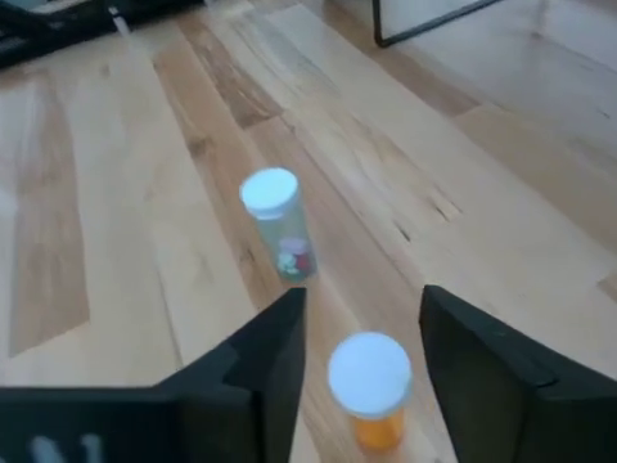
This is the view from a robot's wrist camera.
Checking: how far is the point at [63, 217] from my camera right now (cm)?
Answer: 30.3 centimeters.
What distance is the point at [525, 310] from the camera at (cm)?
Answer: 19.6 centimeters.
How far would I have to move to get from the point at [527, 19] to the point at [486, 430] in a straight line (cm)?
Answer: 40.7 centimeters.
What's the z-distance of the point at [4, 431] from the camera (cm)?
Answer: 3.6 centimeters.
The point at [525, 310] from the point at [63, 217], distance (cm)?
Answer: 30.4 centimeters.
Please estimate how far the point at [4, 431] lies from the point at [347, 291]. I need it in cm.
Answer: 19.3 centimeters.
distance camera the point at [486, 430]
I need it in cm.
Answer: 6.9 centimeters.
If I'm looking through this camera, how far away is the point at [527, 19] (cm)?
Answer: 36.4 centimeters.
